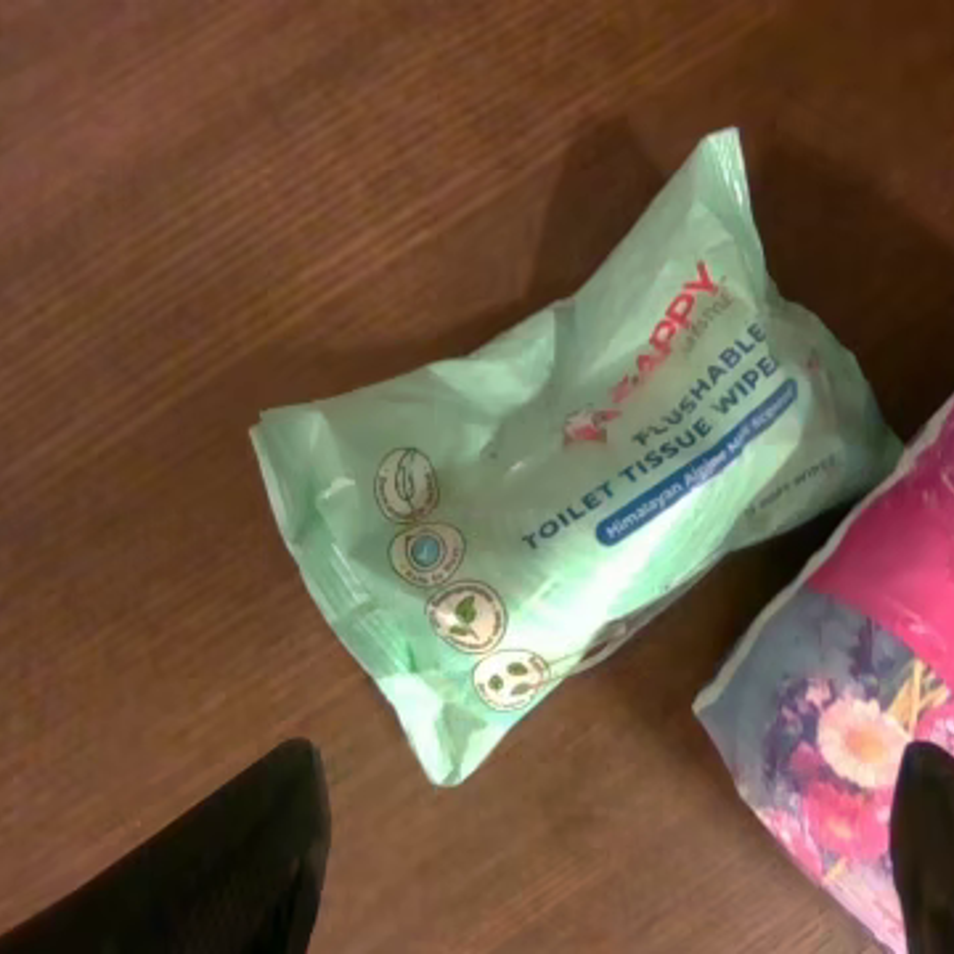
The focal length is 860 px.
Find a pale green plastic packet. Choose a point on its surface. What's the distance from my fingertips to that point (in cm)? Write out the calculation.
Where the fingertips would meet: at (597, 790), depth ≈ 9.5 cm
Pale green plastic packet: at (520, 488), depth ≈ 16.0 cm
Forward = object depth - fingertip depth = 16.0 - 9.5 = 6.5 cm
Right of the fingertips ≈ -1.4 cm
Down from the fingertips ≈ -3.2 cm
Total distance = sqrt(forward^2 + right^2 + down^2) = sqrt(6.5^2 + (-1.4)^2 + (-3.2)^2) = 7.4 cm
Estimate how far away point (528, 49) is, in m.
0.209
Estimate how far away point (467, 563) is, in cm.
15.6
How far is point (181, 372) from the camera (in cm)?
19.6
